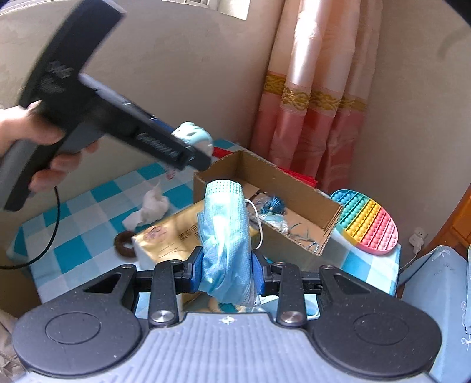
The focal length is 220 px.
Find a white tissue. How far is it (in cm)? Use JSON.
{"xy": [154, 208], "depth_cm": 33.3}
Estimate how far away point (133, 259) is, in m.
0.285
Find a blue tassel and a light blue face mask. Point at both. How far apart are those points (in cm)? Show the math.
Blue tassel: at (273, 206), depth ≈ 39.1 cm
Light blue face mask: at (223, 222), depth ≈ 13.4 cm
Gap across the image ≈ 8.5 cm
Depth gap = 39.1 - 13.4 = 25.7 cm
Straight-line distance = √(gap across the image² + depth gap²) = √(8.5² + 25.7²) = 27.1 cm
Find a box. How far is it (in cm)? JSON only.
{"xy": [308, 208], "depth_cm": 38.3}
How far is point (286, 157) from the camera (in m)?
0.600
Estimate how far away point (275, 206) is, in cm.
39.1
